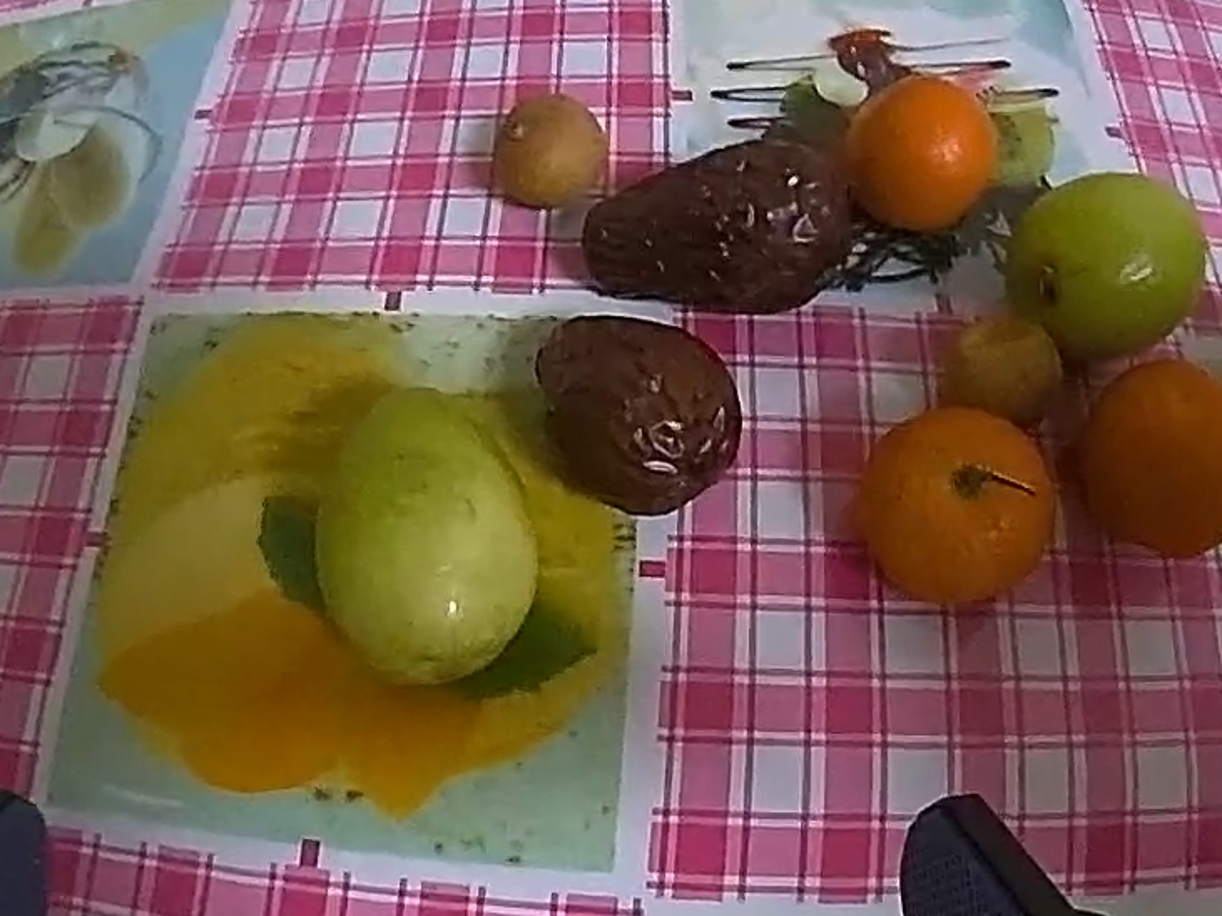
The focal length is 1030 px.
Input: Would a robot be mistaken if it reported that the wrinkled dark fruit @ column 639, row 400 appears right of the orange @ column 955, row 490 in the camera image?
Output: yes
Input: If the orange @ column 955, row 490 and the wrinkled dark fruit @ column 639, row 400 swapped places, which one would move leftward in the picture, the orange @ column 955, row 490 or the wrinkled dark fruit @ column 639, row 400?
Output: the orange
